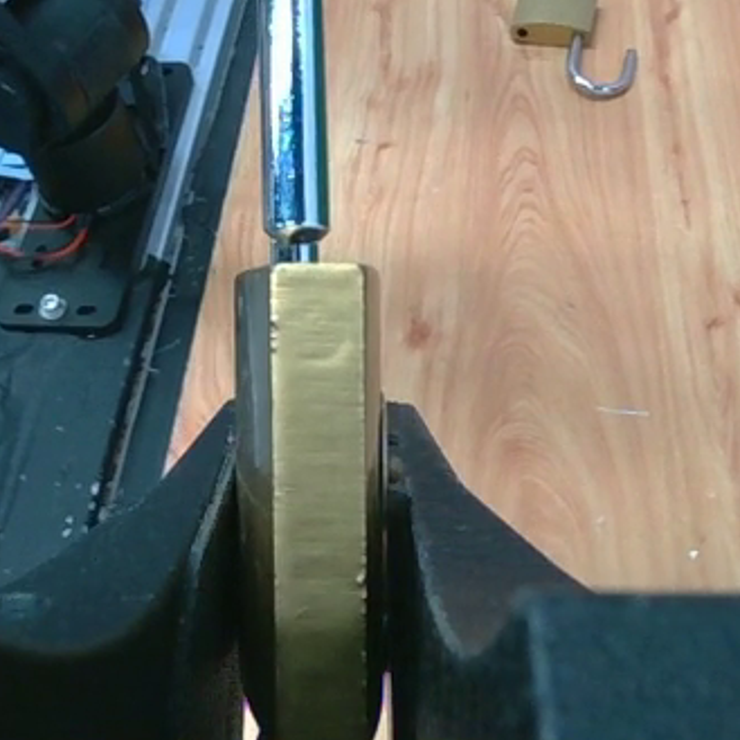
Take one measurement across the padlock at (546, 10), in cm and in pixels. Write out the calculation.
True size ≈ 4.9 cm
Endpoints: (516, 10), (597, 10)
Size in pixels = 597 − 516 = 81 px
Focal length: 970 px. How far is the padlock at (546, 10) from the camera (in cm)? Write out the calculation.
Depth = focal length × true size ÷ size in pixels = 970 × 4.9 ÷ 81 = 58.7 cm
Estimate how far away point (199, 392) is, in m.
0.477
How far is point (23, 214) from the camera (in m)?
0.553
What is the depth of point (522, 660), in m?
0.033
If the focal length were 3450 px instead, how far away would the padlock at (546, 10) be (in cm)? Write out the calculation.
Depth = focal length × true size ÷ size in pixels = 3450 × 4.9 ÷ 81 = 208.7 cm
